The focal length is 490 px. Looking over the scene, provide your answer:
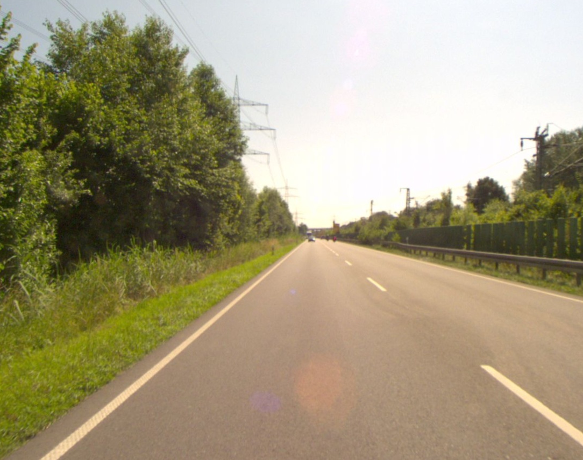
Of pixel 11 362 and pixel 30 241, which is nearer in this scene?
pixel 11 362

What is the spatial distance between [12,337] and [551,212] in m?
20.6

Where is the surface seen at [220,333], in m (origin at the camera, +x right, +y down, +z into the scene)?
(-1.23, 1.82, 8.53)

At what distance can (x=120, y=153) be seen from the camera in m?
15.8

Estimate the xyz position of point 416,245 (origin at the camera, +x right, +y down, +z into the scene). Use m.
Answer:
(8.96, 1.15, 34.69)

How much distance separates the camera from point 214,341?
7983mm

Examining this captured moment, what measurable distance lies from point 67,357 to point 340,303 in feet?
21.8

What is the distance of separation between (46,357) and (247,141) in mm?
22754

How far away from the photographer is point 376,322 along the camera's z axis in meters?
9.30

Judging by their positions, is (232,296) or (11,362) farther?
(232,296)

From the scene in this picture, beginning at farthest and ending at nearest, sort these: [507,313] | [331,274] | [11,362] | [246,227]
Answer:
[246,227]
[331,274]
[507,313]
[11,362]

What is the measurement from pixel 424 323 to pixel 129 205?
11.3m

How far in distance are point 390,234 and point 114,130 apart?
46082 mm

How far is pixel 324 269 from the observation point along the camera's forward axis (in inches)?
923

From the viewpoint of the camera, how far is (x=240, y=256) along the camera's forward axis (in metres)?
28.7

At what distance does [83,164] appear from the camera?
1568 cm

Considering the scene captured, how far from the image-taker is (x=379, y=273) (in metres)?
20.3

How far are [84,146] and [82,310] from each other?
751 centimetres

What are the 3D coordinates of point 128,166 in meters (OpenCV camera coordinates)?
(-5.28, -2.03, 16.10)

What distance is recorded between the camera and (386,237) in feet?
209

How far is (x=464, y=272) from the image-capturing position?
66.3 feet

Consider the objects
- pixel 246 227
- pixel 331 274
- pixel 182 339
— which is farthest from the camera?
pixel 246 227
